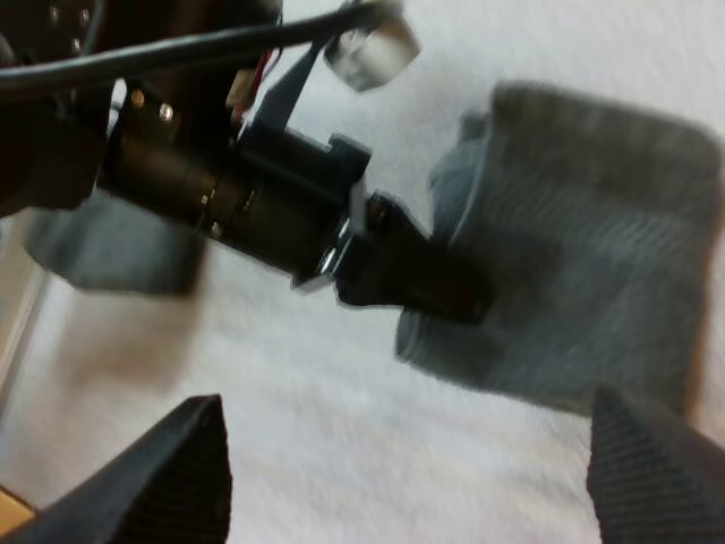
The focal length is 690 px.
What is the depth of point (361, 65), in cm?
29.8
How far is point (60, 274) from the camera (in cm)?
64.2
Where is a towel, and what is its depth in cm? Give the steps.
Location: (589, 295)
Opposite edges: (536, 404), (603, 98)
Size in pixels = sqrt((603 - 536)^2 + (404 - 98)^2) = 313 px
Physical size: about 18.5 cm
Distance = focal length * physical size / size in pixels = 690 * 18.5 / 313 = 40.8 cm
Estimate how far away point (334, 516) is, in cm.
45.7
